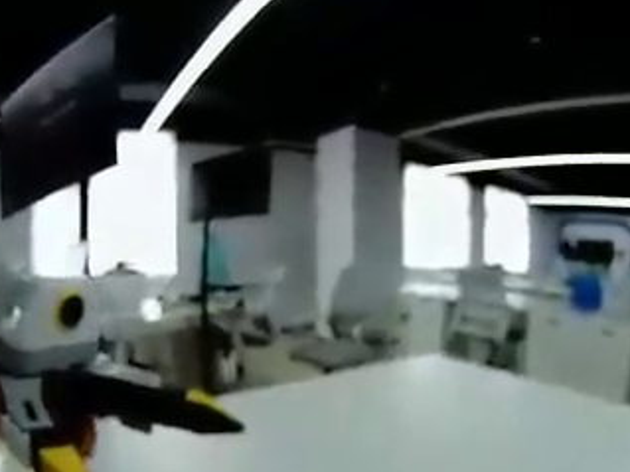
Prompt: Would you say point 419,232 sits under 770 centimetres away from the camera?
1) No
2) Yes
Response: 2

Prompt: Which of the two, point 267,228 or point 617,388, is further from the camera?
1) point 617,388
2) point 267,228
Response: 2

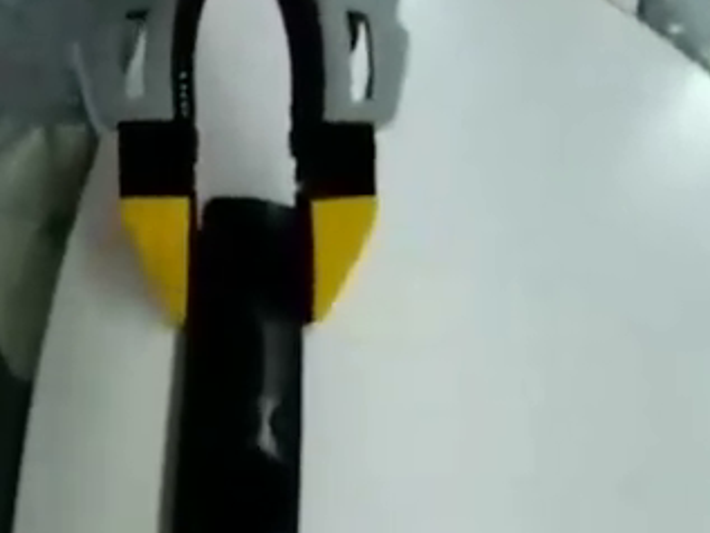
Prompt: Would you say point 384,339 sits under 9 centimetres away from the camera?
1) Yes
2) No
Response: 2

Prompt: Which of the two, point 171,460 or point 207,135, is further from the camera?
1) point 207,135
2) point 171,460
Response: 1

